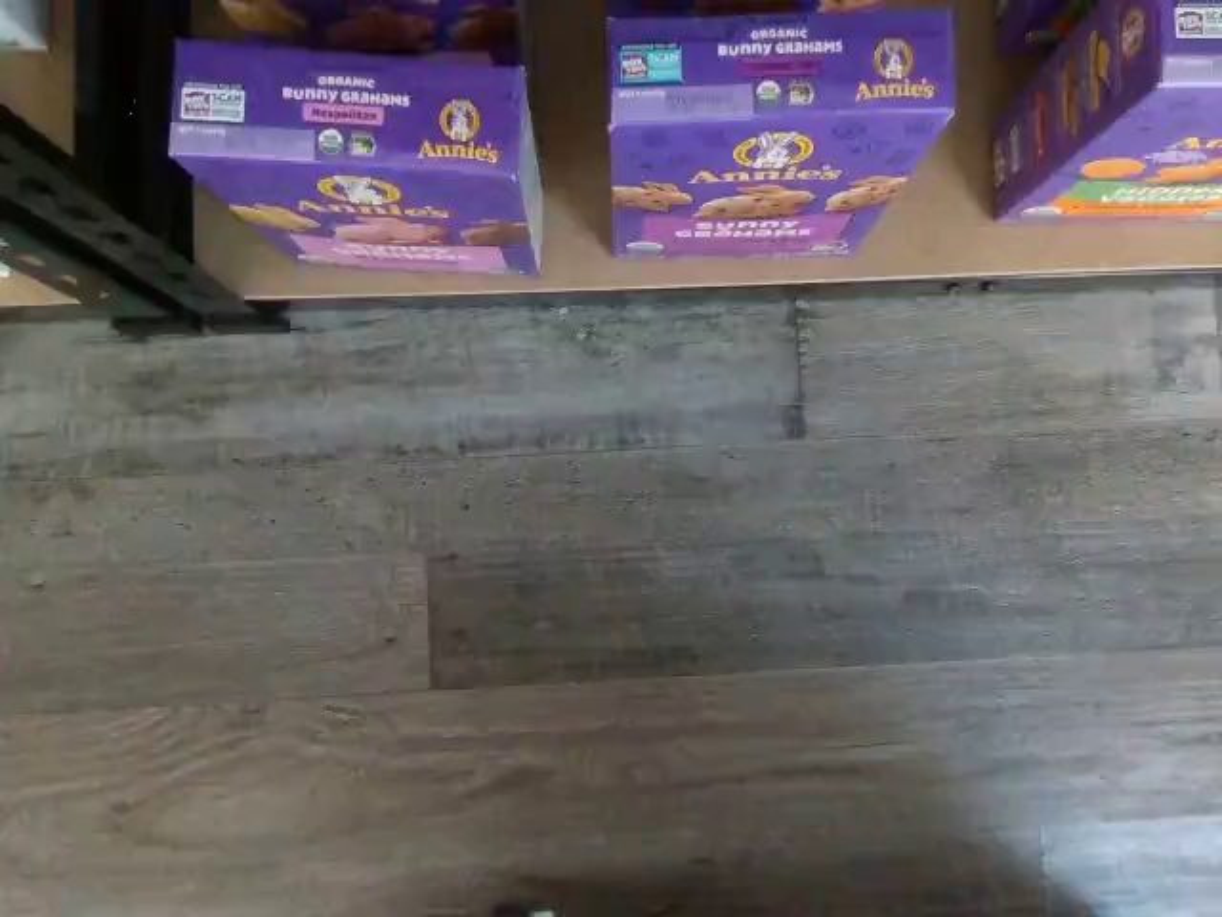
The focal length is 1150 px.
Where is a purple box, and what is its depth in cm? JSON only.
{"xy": [770, 132], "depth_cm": 47.3}
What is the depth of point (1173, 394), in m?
0.727
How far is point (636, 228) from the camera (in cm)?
59.5
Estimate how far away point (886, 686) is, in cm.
70.7
